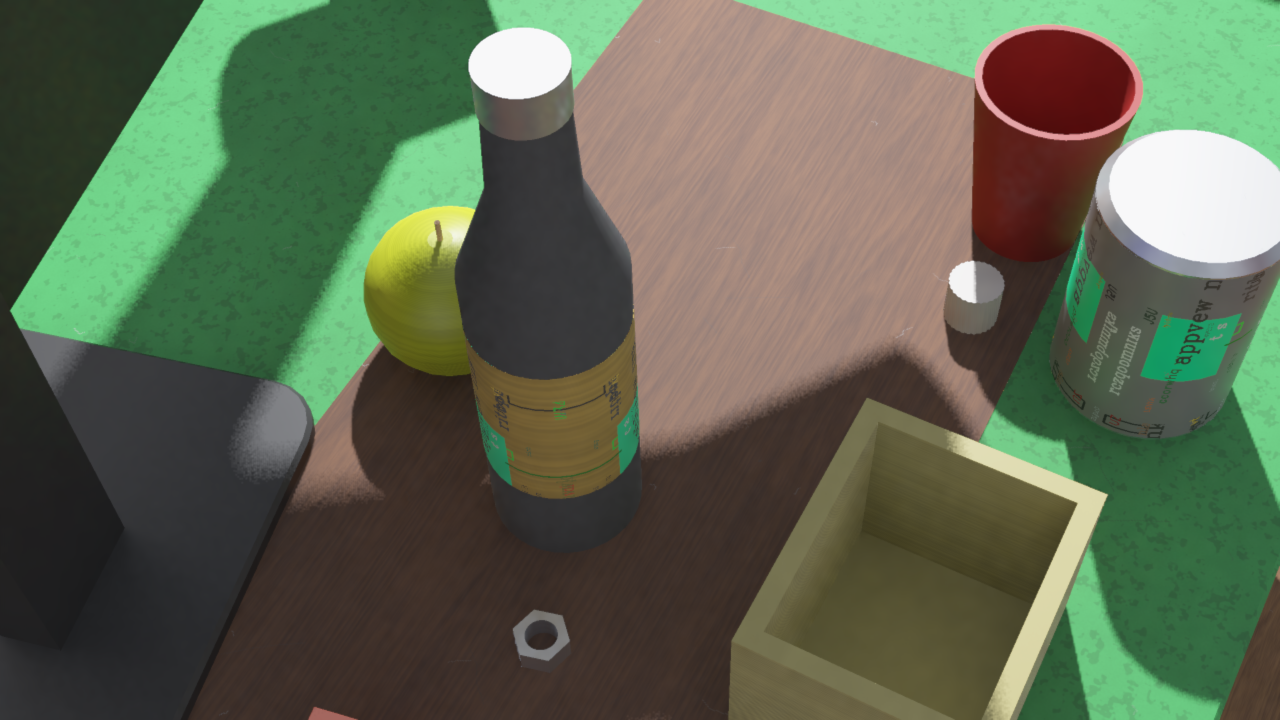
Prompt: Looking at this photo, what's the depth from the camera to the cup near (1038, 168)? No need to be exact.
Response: 68 centimeters

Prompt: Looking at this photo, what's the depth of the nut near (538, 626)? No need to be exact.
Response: 63 centimeters

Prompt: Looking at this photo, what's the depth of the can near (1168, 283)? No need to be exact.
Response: 60 centimeters

